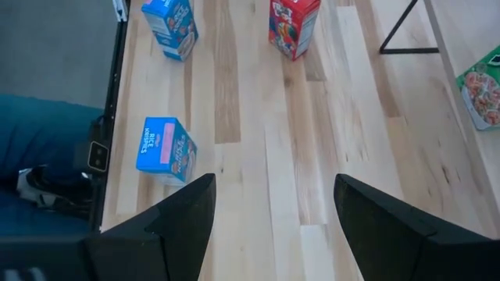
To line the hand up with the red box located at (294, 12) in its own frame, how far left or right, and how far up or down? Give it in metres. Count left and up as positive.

(-0.054, 0.109)

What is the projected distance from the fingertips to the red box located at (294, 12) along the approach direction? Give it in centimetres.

35.8

